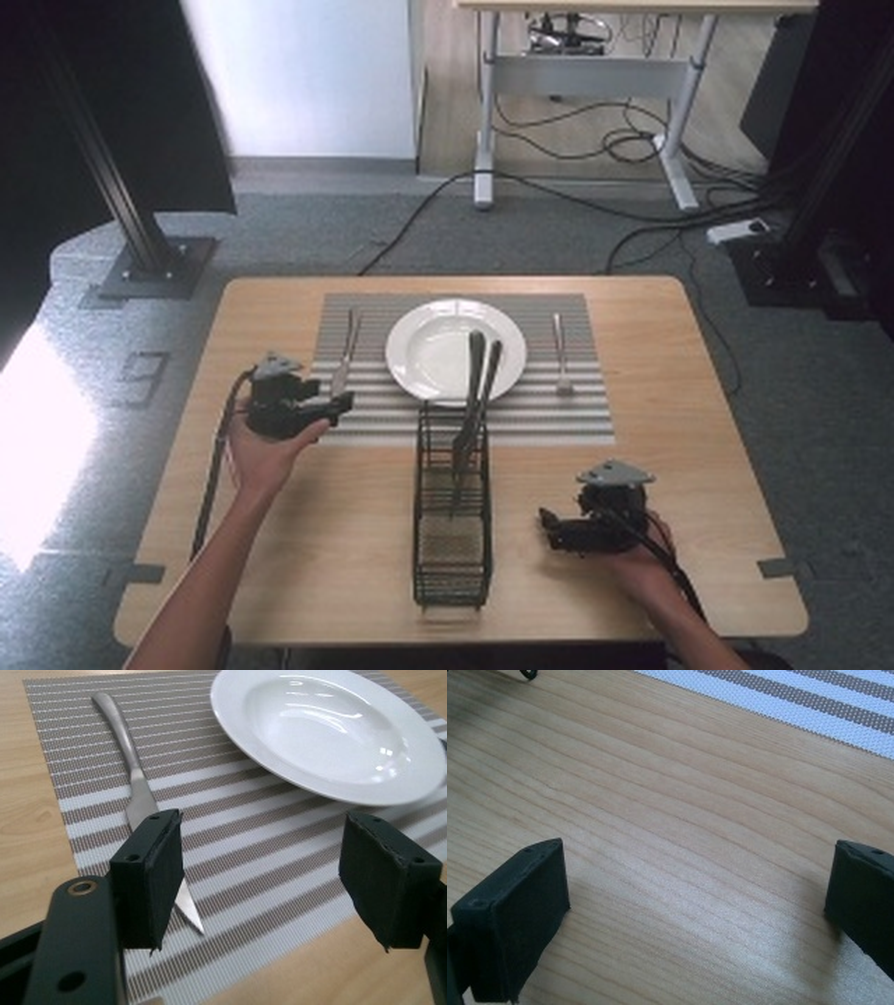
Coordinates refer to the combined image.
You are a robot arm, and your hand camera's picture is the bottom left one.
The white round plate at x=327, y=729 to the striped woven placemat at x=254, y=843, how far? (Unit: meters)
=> 0.165 m
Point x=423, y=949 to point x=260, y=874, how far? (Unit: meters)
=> 0.112 m
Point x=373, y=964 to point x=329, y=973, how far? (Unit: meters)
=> 0.029 m
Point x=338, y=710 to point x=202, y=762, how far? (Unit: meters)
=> 0.167 m
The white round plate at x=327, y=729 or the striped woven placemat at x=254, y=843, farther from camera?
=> the white round plate
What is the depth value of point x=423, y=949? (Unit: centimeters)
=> 17.9 cm
